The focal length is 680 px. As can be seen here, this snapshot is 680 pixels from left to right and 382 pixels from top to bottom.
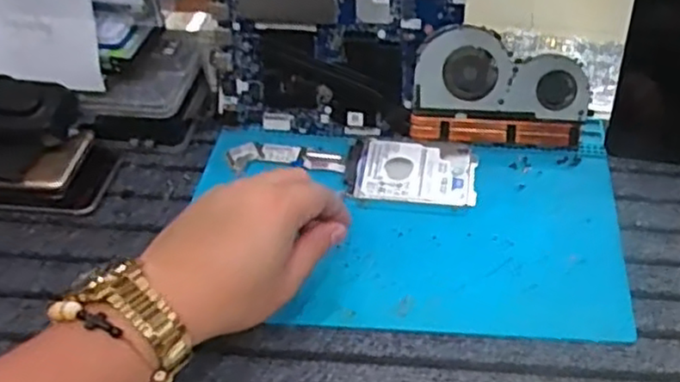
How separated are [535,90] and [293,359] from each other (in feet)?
1.006

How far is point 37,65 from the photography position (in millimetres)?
627

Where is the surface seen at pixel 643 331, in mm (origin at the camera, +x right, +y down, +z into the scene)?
(219, 101, 456)

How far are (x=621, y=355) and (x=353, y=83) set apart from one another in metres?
0.324

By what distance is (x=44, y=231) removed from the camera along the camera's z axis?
59.2 centimetres

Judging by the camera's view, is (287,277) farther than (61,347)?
Yes

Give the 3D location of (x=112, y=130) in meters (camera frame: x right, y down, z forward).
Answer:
(-0.190, -0.050, 0.647)

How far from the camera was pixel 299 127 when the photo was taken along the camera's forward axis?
0.639 metres

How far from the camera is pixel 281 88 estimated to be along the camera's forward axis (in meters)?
0.625

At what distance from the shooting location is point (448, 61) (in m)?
0.587

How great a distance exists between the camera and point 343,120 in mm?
626

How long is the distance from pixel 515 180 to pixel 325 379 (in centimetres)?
24.2

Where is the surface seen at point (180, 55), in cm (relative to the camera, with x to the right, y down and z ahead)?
(-13.3, -11.7, 64.8)

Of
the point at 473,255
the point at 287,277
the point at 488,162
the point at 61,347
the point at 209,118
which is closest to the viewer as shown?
the point at 61,347

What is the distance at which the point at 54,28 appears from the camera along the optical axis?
2.045 ft

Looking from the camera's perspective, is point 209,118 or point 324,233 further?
point 209,118

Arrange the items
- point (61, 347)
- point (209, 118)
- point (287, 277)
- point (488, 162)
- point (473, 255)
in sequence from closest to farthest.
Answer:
1. point (61, 347)
2. point (287, 277)
3. point (473, 255)
4. point (488, 162)
5. point (209, 118)

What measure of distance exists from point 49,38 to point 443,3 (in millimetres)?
325

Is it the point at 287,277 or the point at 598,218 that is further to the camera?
the point at 598,218

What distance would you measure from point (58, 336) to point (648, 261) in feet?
1.323

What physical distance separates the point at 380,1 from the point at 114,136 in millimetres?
261

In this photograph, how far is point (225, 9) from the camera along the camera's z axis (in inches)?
24.11

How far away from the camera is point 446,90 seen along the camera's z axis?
59.6cm
